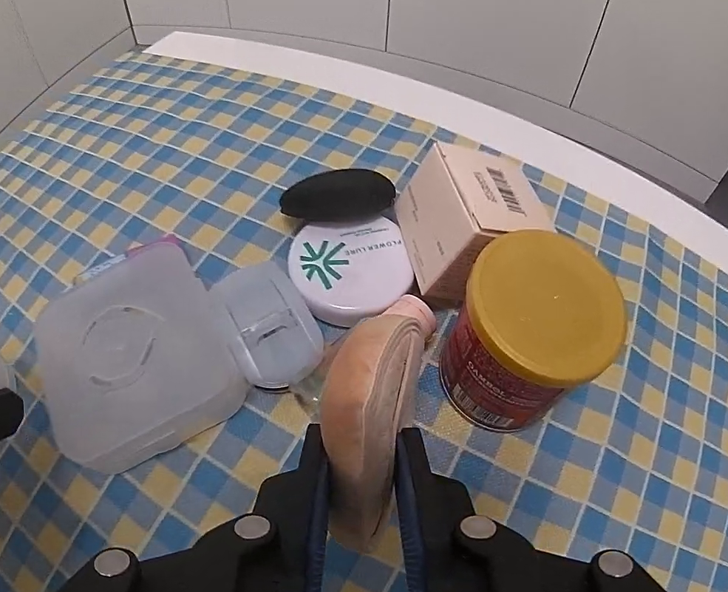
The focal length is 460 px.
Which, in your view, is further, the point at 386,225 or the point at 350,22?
the point at 350,22

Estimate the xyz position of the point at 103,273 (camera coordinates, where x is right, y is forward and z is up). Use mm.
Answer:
(-115, 179, 11)

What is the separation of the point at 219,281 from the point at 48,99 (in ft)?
4.430

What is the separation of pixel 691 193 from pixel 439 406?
1.159m

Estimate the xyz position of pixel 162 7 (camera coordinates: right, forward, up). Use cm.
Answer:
(-61.1, 110.1, 90.4)

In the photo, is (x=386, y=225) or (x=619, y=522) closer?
(x=619, y=522)

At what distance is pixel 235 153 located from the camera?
10.11 inches

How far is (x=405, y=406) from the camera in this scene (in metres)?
0.117

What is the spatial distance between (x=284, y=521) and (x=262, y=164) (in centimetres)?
21.4

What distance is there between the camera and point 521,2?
2.568 ft

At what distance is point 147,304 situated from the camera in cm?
17.0

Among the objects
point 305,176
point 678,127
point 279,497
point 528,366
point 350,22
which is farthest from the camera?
point 350,22

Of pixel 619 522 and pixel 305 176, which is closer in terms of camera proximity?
pixel 619 522

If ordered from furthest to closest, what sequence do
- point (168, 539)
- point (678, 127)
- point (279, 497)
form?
1. point (678, 127)
2. point (168, 539)
3. point (279, 497)

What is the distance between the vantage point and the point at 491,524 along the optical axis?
0.075 metres

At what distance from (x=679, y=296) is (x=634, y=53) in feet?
2.791

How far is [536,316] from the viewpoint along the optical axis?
0.133 metres

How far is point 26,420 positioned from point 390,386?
0.178 m

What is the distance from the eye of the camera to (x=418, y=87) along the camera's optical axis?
0.986ft

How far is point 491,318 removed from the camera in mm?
133

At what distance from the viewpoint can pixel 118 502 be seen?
0.496ft

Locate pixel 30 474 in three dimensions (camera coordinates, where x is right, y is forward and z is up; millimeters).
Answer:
(-150, 152, -78)

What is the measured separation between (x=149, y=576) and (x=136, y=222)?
0.207 m
